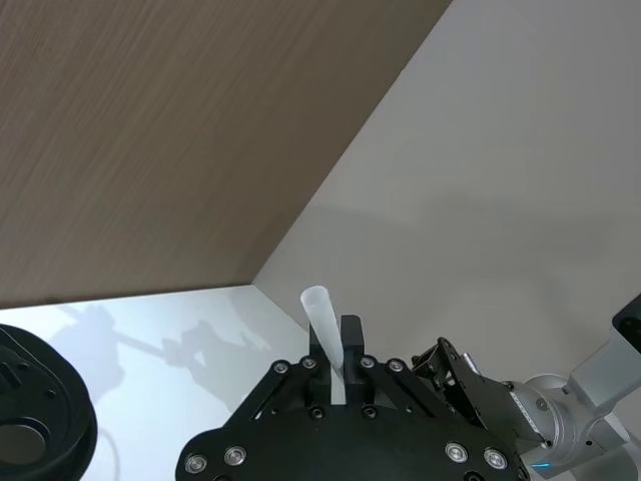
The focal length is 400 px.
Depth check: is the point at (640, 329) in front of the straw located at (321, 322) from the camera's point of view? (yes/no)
no
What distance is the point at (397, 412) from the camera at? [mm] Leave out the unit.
126
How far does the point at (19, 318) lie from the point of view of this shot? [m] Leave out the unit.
0.328
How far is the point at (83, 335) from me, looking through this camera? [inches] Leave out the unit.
14.3
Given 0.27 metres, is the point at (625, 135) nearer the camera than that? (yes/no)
no
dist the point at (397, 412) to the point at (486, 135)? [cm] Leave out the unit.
62.0
